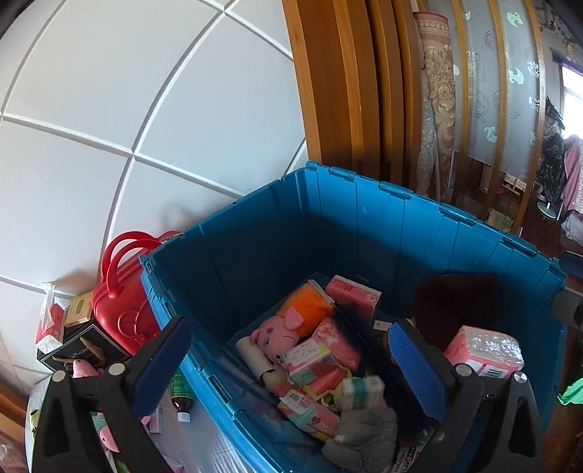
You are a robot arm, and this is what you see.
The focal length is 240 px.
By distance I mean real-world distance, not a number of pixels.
Straight-line distance, the point at (142, 139) to the point at (353, 443): 0.675 m.
The point at (299, 74) sits 0.496 m from the camera.
The distance of the point at (191, 415) from the point at (162, 123) is about 0.650 m.
distance from the point at (299, 74) to the point at (364, 323) is roughly 0.591 m
The depth of the point at (364, 323) exceeds that of the point at (153, 359) by 0.357 m.
